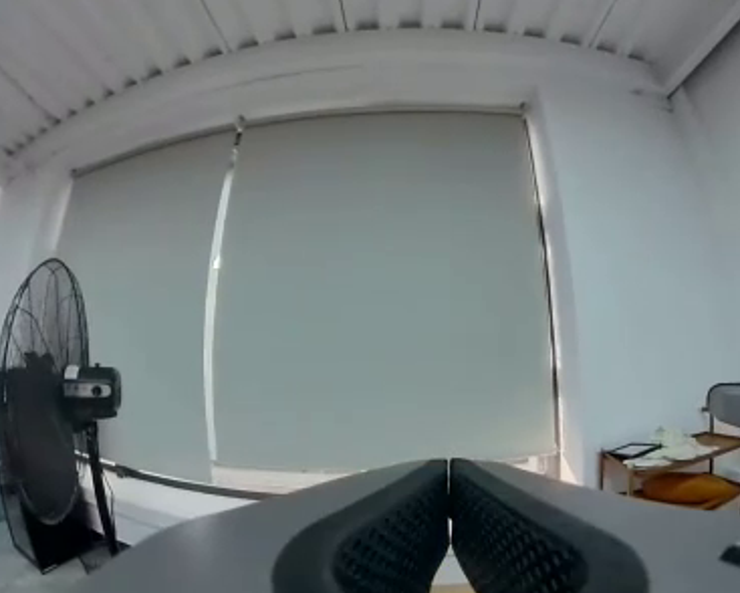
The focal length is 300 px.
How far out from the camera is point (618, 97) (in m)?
1.39

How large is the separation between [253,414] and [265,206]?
1202mm

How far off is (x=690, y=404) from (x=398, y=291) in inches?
67.96

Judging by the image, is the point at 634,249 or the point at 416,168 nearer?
the point at 634,249

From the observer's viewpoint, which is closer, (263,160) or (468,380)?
(468,380)

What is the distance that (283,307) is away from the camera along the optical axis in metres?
1.73

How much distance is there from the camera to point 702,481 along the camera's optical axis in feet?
2.25

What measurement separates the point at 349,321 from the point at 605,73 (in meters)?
2.29

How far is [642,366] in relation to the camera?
1.08 m

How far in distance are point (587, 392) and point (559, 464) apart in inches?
20.36

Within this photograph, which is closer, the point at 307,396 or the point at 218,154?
the point at 307,396

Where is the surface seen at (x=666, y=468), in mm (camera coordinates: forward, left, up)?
(716, -1099, -692)

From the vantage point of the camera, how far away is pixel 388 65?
5.408 feet

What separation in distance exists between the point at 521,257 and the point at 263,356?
5.030 ft

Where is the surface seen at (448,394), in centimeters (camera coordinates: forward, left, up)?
(147.9, -38.7, -50.6)

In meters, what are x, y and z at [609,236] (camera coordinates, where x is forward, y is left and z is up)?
(1.230, -1.204, 0.325)

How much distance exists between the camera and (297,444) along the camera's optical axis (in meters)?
1.58

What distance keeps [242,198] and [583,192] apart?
2010 mm

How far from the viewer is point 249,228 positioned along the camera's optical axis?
1.87m

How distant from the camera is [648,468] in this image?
0.75m

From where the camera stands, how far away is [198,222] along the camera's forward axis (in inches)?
76.94
